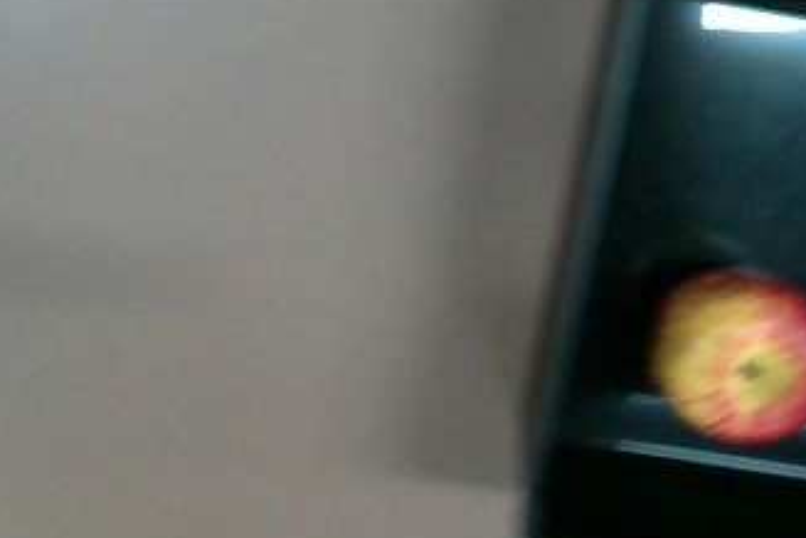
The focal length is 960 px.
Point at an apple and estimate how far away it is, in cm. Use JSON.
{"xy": [743, 346], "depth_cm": 38.8}
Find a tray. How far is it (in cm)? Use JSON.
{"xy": [797, 99], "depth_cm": 42.7}
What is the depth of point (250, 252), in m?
0.458
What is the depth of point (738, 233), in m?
0.445
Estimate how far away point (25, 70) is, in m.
0.440
